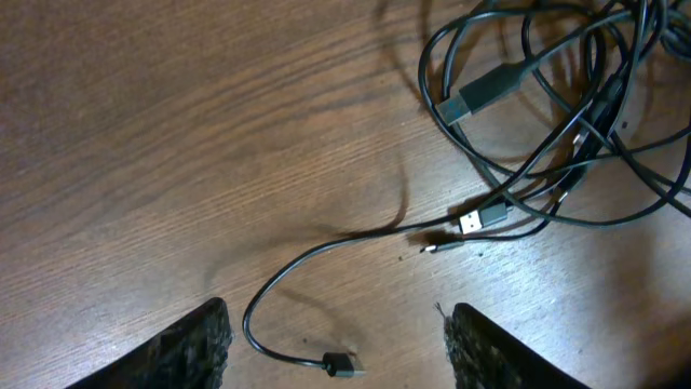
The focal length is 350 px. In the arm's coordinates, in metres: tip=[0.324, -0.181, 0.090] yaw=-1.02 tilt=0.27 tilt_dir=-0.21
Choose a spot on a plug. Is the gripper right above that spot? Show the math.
Plug: at (341, 363)
Spot straight below the gripper: (309, 208)
Gap right in the image: about 0.017 m
Gap up in the image: about -0.097 m
Image right, in the arm's axes = (cos(yaw), sin(yaw)) = (cos(-1.02), sin(-1.02)) = (0.523, -0.852)
Image up, in the arm's axes = (-sin(yaw), cos(yaw)) = (0.852, 0.523)
Move = gap right * image right + gap up * image up = 0.017 * (0.523, -0.852) + (-0.097) * (0.852, 0.523) = (-0.074, -0.065) m
Goal = tip + move = (0.324, -0.181) + (-0.074, -0.065) = (0.250, -0.246) m
Length of the move = sqrt((-0.074)^2 + (-0.065)^2) = 0.098 m
Lined up (within 0.02 m)? 0.098 >= 0.02, so no
